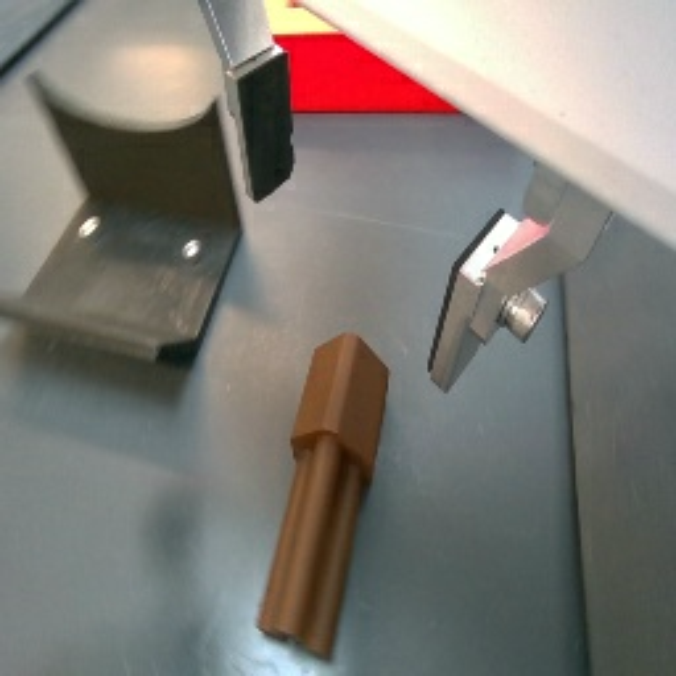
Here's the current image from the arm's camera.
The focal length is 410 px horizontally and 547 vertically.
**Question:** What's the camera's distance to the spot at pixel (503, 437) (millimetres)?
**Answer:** 212 millimeters

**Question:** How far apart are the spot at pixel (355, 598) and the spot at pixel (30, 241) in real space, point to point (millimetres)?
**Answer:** 282 millimeters

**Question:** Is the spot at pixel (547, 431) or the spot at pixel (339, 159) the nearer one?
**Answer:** the spot at pixel (547, 431)

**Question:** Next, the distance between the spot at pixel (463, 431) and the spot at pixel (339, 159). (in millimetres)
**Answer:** 184 millimeters

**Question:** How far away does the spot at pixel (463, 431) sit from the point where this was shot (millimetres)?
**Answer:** 214 millimeters

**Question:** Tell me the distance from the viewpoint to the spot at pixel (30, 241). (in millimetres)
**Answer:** 287 millimeters

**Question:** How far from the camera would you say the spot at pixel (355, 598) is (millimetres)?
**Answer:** 181 millimeters

